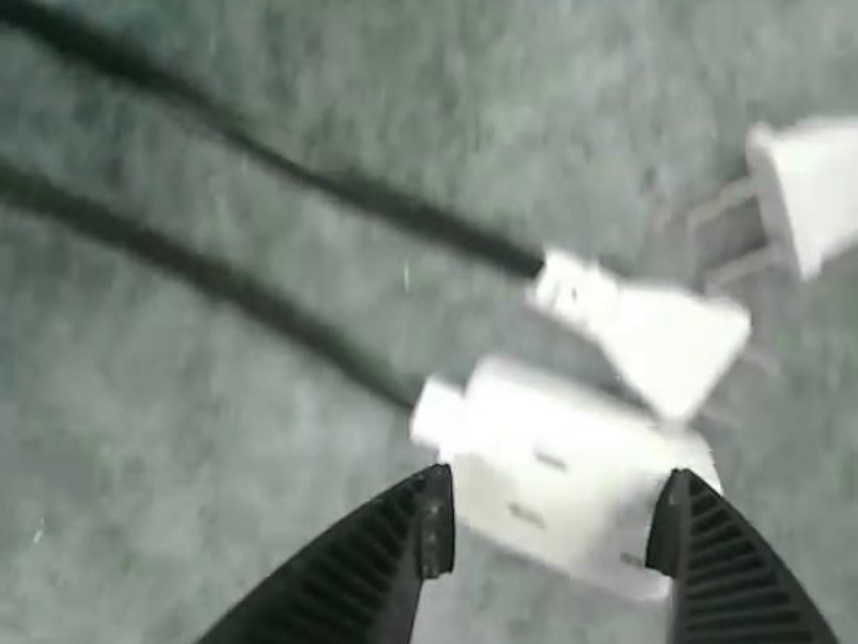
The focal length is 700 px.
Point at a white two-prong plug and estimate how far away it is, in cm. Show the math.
Position in the image: (652, 329)
Endpoints: (549, 249), (721, 377)
Span in pixels = √((721 - 549)² + (377 - 249)²) = 214 px
Physical span ≈ 4.0 cm
Depth = focal length × physical span / span in pixels = 700 × 4.0 / 214 = 13.1 cm
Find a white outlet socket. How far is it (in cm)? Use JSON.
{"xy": [565, 478], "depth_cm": 12.6}
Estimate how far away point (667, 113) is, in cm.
12.4
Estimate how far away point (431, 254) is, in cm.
13.1
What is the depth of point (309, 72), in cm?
11.8
